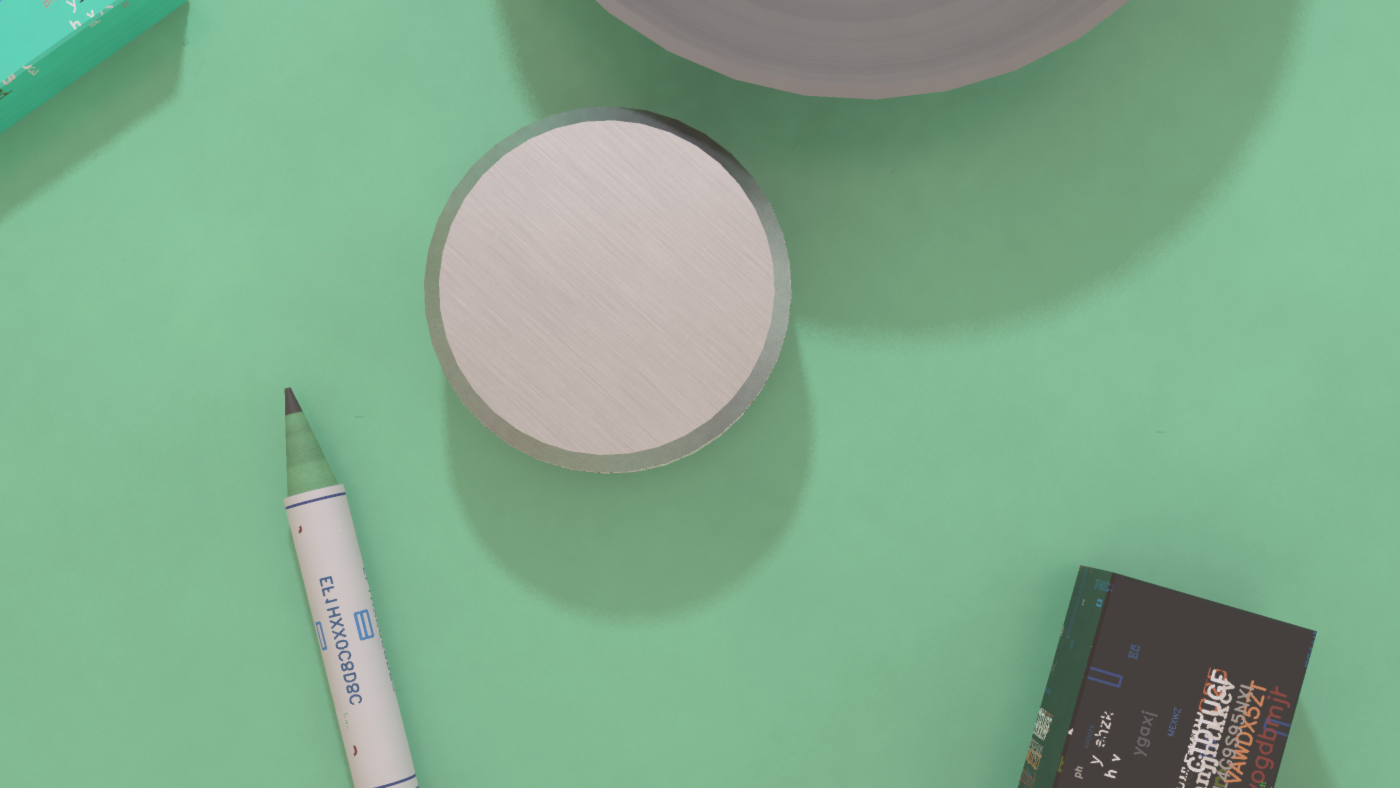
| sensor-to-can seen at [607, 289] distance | 46.3 centimeters |
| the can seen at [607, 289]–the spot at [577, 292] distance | 0.7 centimeters |
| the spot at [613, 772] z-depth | 49.3 centimeters |
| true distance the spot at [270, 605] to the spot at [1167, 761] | 21.6 centimeters |
